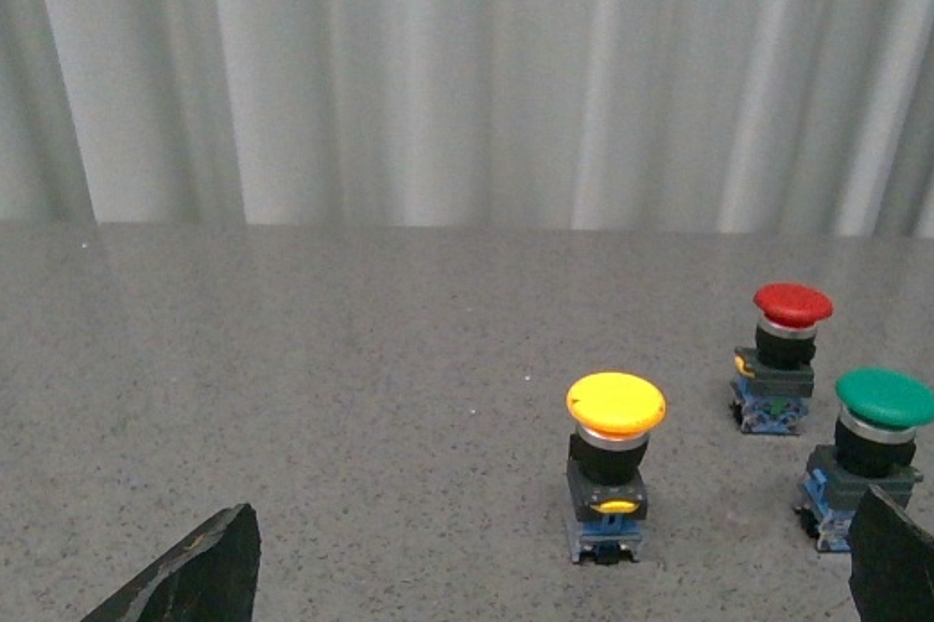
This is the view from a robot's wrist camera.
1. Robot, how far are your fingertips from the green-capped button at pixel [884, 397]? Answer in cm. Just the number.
24.3
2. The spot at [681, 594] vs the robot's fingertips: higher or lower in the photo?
lower
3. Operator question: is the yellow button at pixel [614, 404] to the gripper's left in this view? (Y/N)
N
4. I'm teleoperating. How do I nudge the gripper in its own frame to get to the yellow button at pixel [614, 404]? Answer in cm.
4.5 to the right, then 8.2 down, then 15.8 forward
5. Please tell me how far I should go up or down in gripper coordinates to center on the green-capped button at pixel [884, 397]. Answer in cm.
8.4 down
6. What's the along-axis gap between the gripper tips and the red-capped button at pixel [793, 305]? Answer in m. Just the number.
0.247
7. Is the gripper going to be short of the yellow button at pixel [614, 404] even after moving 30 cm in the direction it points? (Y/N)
N
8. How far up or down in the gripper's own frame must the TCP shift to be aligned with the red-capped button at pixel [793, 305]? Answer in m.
0.080 down
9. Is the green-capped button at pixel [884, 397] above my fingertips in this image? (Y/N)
Y
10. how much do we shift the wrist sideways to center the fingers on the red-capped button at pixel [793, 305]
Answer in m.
0.150 to the right
